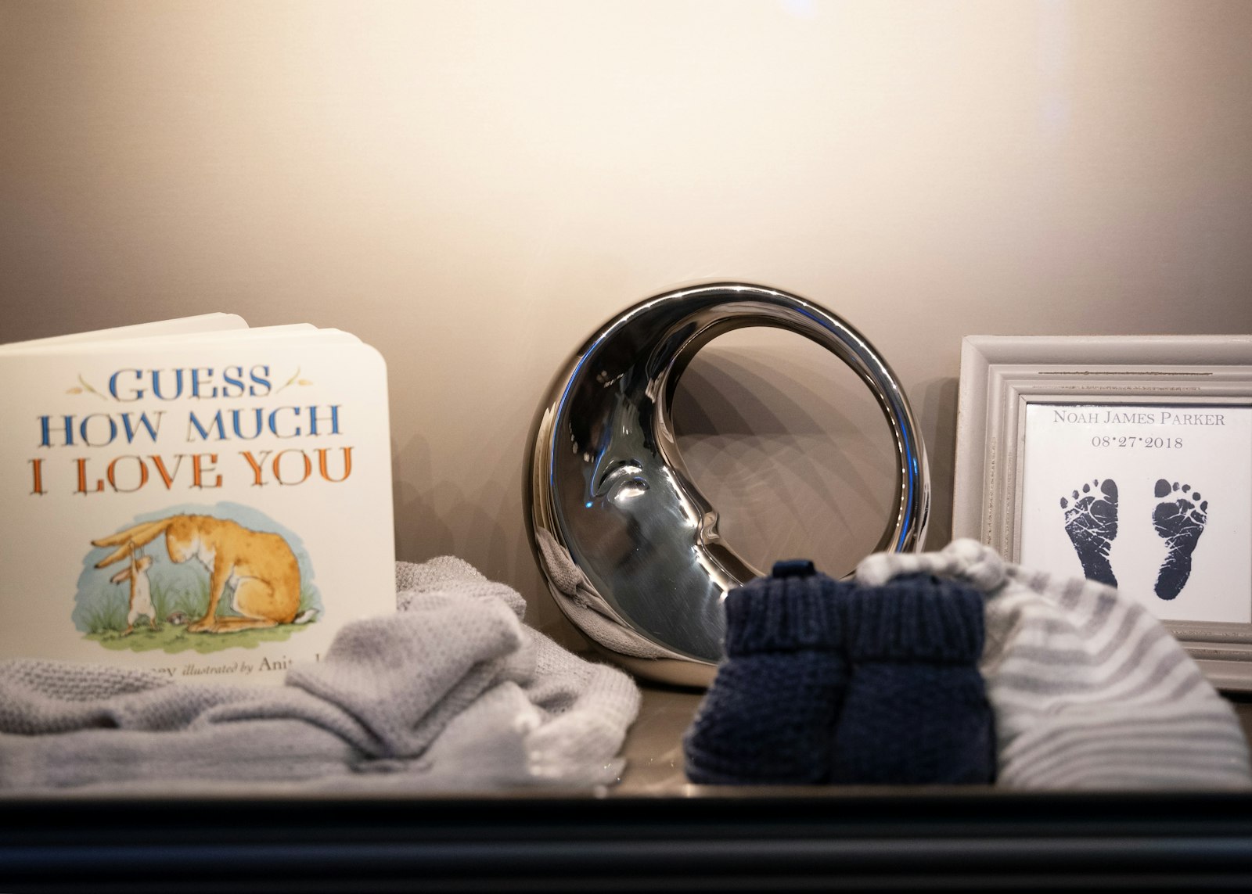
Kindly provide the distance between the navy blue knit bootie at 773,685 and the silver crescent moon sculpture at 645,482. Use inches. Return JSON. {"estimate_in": 9.2}
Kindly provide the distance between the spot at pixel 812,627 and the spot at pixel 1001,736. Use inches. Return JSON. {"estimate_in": 3.1}
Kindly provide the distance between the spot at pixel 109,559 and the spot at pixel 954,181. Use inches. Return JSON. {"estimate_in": 18.5}
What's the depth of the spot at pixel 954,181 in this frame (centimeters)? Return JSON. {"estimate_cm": 73.7}
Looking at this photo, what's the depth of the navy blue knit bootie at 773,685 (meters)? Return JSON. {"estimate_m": 0.483}
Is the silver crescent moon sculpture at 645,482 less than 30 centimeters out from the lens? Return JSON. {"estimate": false}
